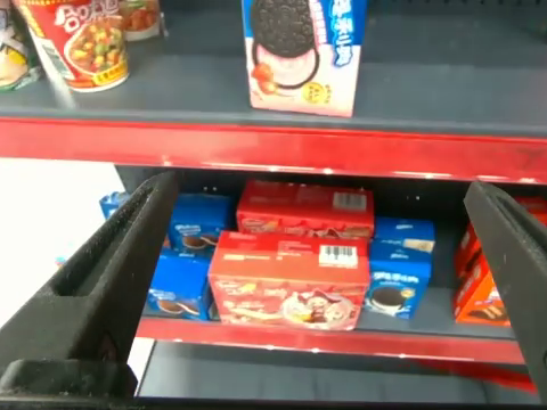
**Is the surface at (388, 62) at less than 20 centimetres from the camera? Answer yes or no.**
No.

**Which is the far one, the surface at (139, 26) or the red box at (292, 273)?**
The red box at (292, 273).

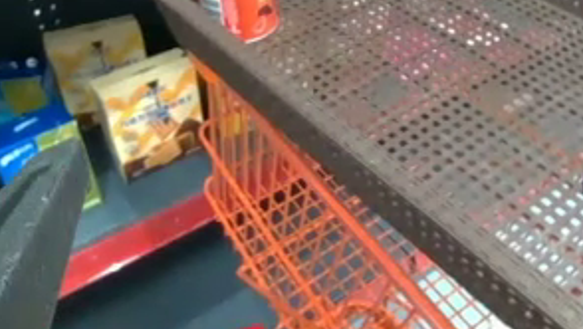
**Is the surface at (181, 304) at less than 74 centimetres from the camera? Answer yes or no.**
No.

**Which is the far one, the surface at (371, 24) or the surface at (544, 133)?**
The surface at (371, 24).

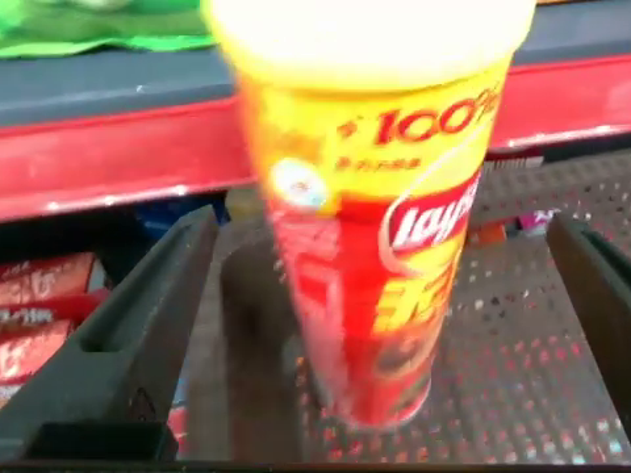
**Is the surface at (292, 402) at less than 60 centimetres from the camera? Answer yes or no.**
Yes.

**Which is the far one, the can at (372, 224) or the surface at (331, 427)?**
The surface at (331, 427).

